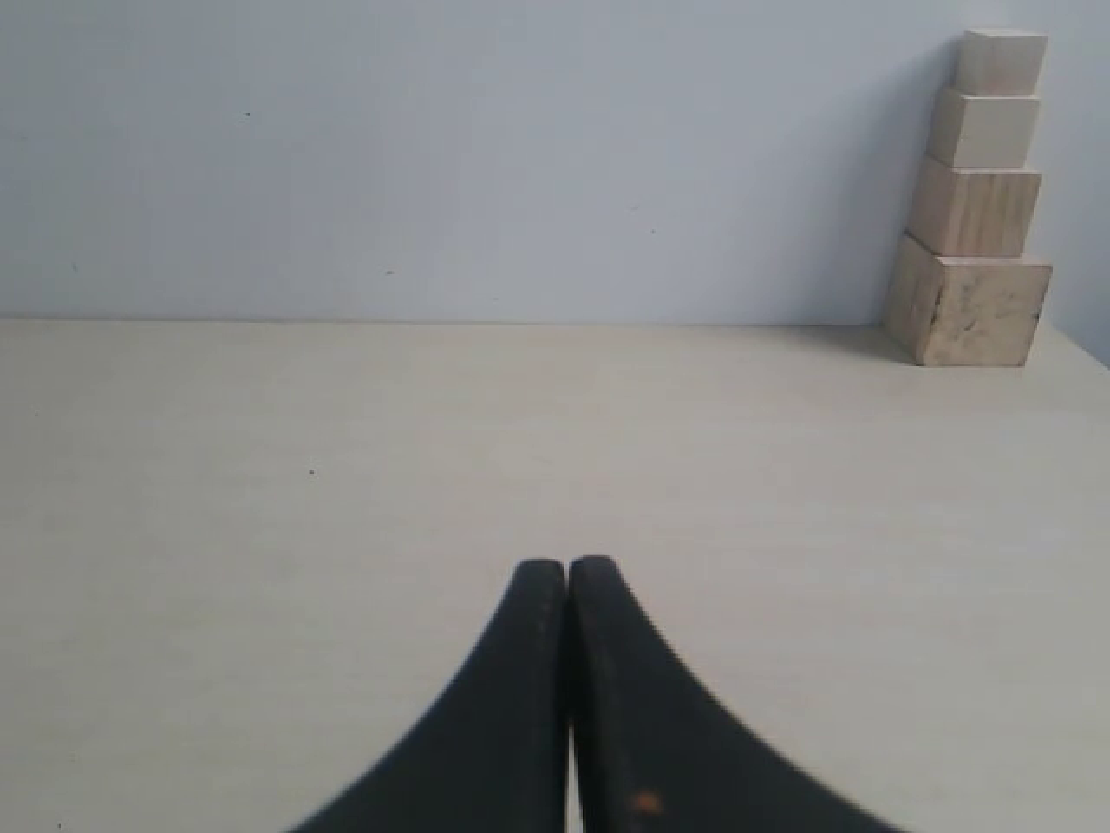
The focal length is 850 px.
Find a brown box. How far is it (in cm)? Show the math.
Location: (958, 311)
Opposite edges: (953, 365), (974, 259)
Apparent span = √((974 − 953)² + (365 − 259)²) = 108 px
Physical span ≈ 8.0 cm
Distance from the camera = focal length × physical span / apparent span = 850 × 8.0 / 108 = 63.0 cm
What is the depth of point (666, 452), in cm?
52.9
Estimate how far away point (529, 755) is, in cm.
7.1
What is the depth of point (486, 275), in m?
0.674
